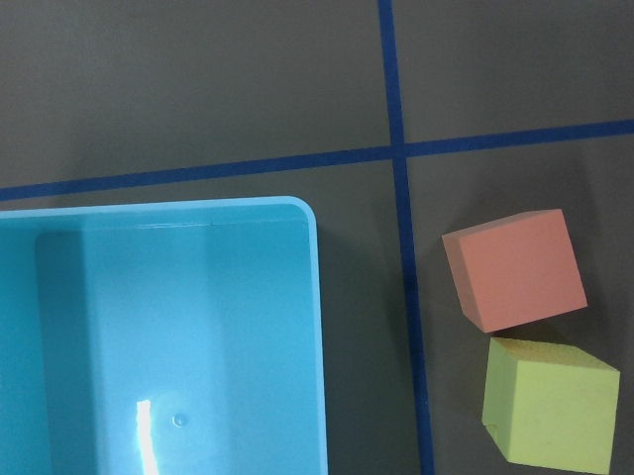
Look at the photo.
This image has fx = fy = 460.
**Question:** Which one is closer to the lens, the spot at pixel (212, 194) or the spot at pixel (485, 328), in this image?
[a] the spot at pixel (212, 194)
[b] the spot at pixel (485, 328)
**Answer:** b

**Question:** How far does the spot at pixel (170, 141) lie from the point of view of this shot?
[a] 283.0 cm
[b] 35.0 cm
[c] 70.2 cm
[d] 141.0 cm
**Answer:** b

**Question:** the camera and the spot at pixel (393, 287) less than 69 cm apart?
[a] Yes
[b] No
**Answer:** a

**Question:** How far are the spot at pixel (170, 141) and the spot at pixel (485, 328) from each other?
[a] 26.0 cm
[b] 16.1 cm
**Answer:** a

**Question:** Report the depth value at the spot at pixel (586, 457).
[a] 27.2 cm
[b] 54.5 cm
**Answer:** a

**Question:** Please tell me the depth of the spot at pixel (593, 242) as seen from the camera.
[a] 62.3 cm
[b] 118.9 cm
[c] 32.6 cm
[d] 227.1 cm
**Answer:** c

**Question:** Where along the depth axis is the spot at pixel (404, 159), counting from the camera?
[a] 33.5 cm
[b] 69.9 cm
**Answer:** a

